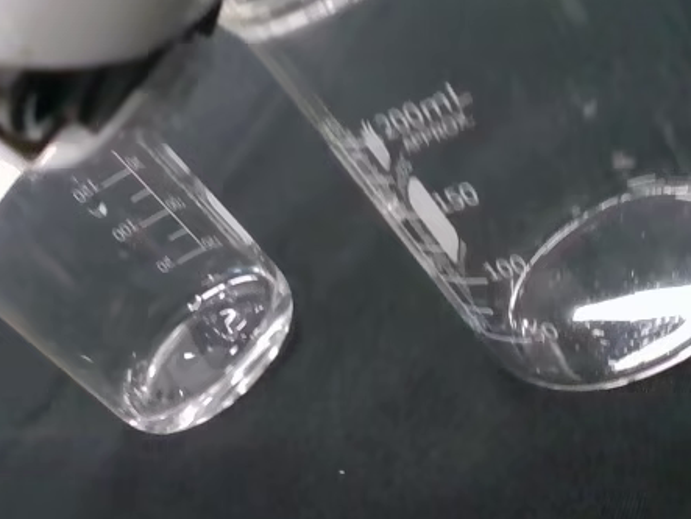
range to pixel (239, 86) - 46.4 centimetres
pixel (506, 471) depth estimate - 18.8 centimetres
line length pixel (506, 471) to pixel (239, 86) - 31.5 centimetres
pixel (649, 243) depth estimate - 18.4 centimetres
